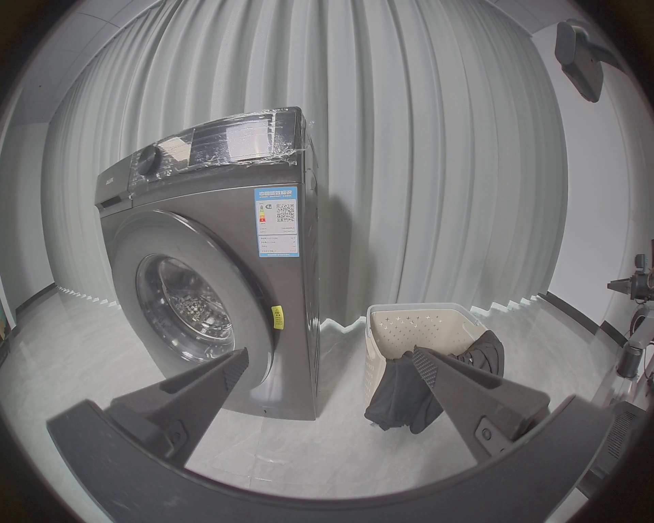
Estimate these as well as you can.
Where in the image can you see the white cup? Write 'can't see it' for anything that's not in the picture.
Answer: can't see it
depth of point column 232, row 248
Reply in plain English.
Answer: The distance between the lens and point column 232, row 248 is 275 millimetres.
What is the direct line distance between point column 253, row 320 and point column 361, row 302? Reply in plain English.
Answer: As the crow flies, point column 253, row 320 to point column 361, row 302 is 778 millimetres.
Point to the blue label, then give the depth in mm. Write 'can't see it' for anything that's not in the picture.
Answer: column 277, row 222, 262 millimetres
